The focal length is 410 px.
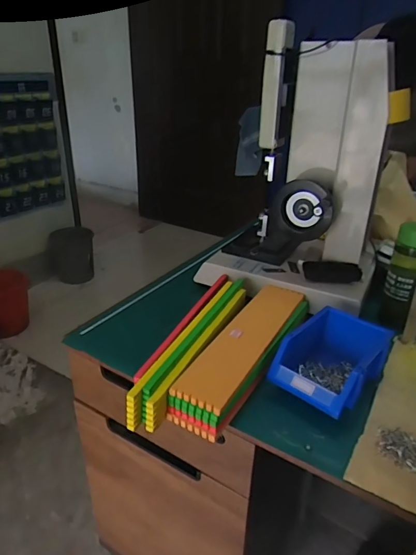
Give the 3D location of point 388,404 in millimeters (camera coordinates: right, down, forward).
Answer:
(272, 190, 621)

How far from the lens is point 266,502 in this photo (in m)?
1.15

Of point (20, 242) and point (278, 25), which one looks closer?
point (278, 25)

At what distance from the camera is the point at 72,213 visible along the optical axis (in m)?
2.56

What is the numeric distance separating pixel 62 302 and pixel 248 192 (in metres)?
1.26

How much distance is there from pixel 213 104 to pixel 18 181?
3.888 feet

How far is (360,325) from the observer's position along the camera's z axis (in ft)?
2.26

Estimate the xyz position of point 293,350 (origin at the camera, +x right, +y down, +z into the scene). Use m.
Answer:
(0.155, 0.133, 0.753)

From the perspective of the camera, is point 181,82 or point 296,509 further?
point 181,82

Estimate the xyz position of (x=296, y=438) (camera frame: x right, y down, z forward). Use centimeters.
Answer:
(12.4, 22.5, 57.9)

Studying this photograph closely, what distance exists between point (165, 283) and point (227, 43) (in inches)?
72.46

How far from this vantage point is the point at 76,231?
2445 mm

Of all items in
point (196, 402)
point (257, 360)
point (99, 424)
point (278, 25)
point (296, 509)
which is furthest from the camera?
point (296, 509)

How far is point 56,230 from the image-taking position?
2.45 metres

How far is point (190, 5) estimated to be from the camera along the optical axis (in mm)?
2331

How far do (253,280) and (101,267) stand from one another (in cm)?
199.1

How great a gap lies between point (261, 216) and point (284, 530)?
2.837 feet

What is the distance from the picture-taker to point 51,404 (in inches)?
66.54

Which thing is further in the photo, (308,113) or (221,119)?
(221,119)

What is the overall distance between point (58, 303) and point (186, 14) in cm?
181.8

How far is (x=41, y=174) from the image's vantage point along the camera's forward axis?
89.17 inches

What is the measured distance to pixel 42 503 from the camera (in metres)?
1.29

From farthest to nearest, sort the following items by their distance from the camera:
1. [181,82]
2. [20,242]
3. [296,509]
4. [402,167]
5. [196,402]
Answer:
[181,82] > [20,242] > [296,509] > [402,167] > [196,402]
